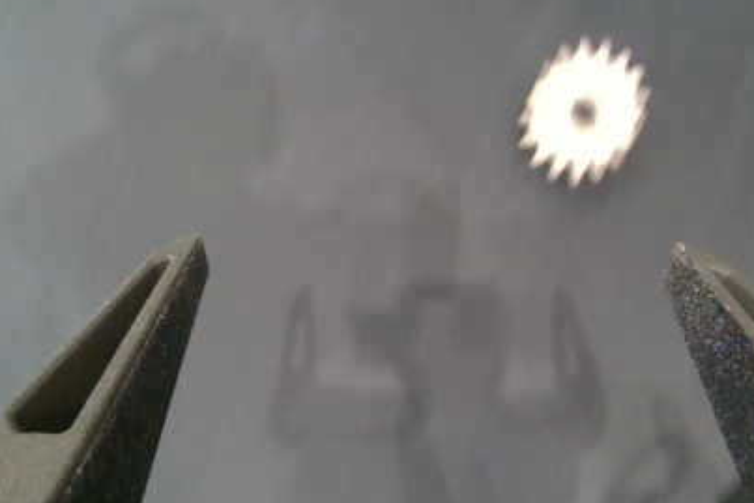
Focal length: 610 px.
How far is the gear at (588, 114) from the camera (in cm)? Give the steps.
Physical span ~ 4.0 cm
Endpoints: (533, 88), (634, 136)
Apparent span = sqrt((634 - 533)**2 + (136 - 88)**2) = 112 px
Distance = focal length * physical span / apparent span = 610 * 4.0 / 112 = 21.8 cm
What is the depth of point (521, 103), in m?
0.24
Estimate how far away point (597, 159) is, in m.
0.22
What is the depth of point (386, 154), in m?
0.24
